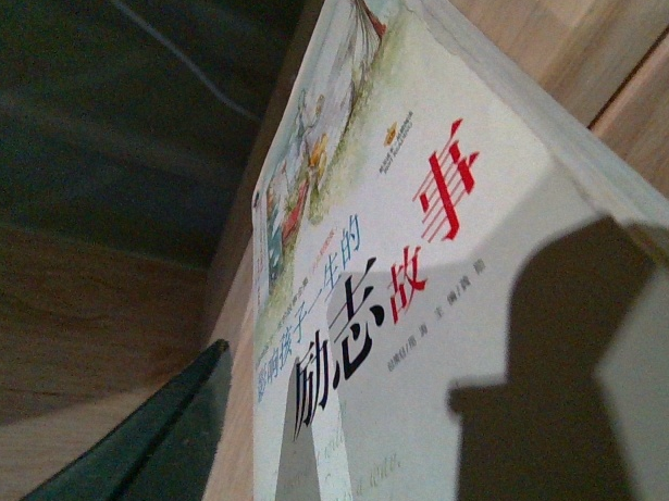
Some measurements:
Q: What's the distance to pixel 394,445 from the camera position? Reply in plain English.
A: Measured from the camera, pixel 394,445 is 7.5 cm away.
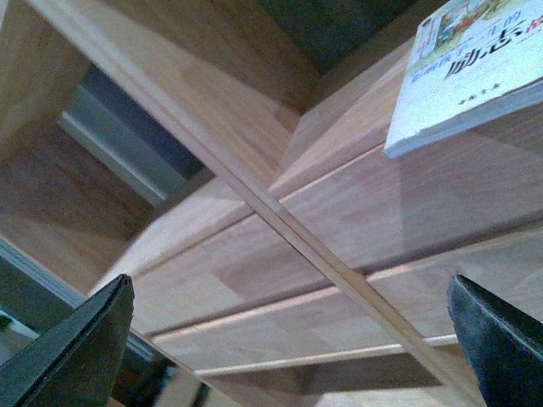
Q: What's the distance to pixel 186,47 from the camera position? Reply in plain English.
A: Measured from the camera, pixel 186,47 is 43.4 cm away.
